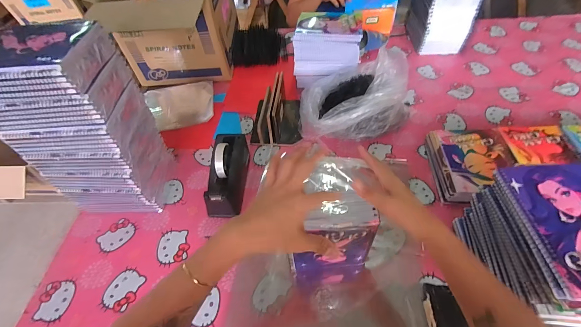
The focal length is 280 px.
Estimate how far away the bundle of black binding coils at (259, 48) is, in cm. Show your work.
Edges: (231, 44), (288, 44)
Actual size ≈ 22.2 cm
Apparent size = 288 - 231 = 57 px
Distance = focal length · actual size / apparent size = 280 · 22.2 / 57 = 109.1 cm
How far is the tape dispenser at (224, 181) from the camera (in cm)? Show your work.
Edges: (234, 134), (219, 217)
Actual size ≈ 20.7 cm
Apparent size = √((234 - 219)² + (217 - 134)²) = 84 px
Distance = focal length · actual size / apparent size = 280 · 20.7 / 84 = 69.0 cm
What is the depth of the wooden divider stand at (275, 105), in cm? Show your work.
Edges: (277, 71), (277, 144)
Actual size ≈ 21.6 cm
Apparent size = 144 - 71 = 73 px
Distance = focal length · actual size / apparent size = 280 · 21.6 / 73 = 82.8 cm
